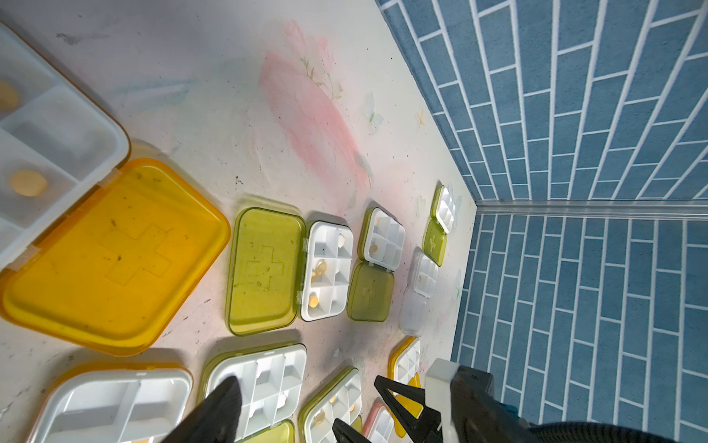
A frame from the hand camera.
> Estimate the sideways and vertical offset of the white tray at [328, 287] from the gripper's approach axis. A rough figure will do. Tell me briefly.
It's 2 cm to the left and 7 cm down.
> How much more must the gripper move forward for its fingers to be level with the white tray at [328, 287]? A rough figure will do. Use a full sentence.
The approach-axis offset between the TCP and the white tray at [328, 287] is 15 cm.
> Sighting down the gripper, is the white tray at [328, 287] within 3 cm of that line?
no
